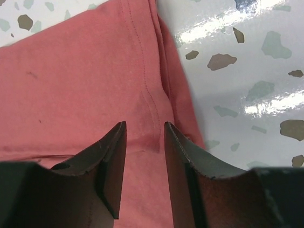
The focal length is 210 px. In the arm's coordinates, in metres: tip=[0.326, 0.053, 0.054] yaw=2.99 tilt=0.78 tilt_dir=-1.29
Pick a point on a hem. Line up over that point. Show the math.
Hem: at (147, 88)
Going straight down, the gripper lands at: (161, 115)
Error right in the picture ≈ -0.012 m
Error up in the picture ≈ 0.024 m
Picture right, in the arm's axes = (cos(yaw), sin(yaw)) = (cos(2.99), sin(2.99)) = (-0.989, 0.151)
Picture up, in the arm's axes = (-sin(yaw), cos(yaw)) = (-0.151, -0.989)
Move = error right * picture right + error up * picture up = -0.012 * (-0.989, 0.151) + 0.024 * (-0.151, -0.989) = (0.008, -0.026) m
Goal = tip + move = (0.326, 0.053) + (0.008, -0.026) = (0.334, 0.027) m
Distance to move = sqrt(0.008^2 + (-0.026)^2) = 0.027 m
Lined up before moving (within 0.02 m)? 0.027 >= 0.02, so no
